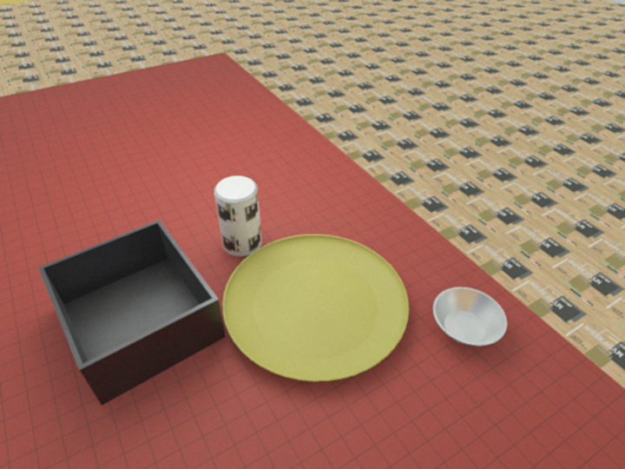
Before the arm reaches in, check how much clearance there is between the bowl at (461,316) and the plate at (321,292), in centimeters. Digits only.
3
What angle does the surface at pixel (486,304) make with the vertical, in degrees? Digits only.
33
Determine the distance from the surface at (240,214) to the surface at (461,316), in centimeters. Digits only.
36
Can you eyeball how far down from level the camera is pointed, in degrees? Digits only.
43
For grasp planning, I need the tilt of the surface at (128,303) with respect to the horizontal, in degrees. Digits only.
0
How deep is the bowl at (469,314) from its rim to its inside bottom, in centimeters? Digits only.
3
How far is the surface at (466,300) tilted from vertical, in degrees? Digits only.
35
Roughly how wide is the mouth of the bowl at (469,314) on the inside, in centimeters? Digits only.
10
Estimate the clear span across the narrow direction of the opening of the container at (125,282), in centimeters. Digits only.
16
